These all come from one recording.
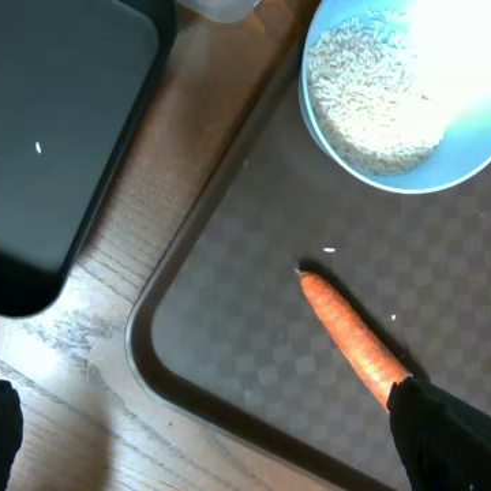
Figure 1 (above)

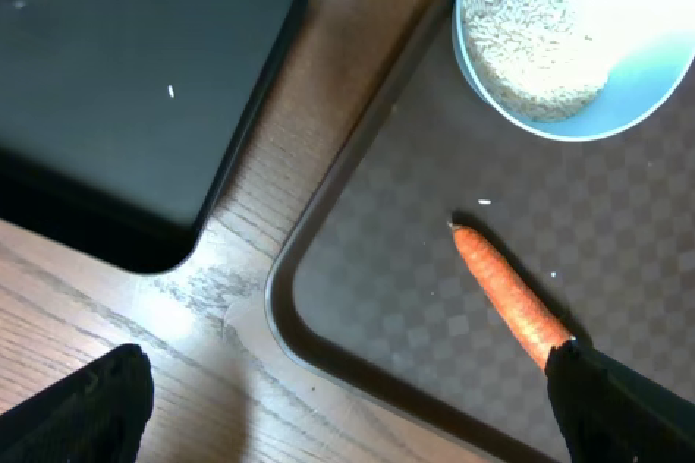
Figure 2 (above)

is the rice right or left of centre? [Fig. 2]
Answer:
right
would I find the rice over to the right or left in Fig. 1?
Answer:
right
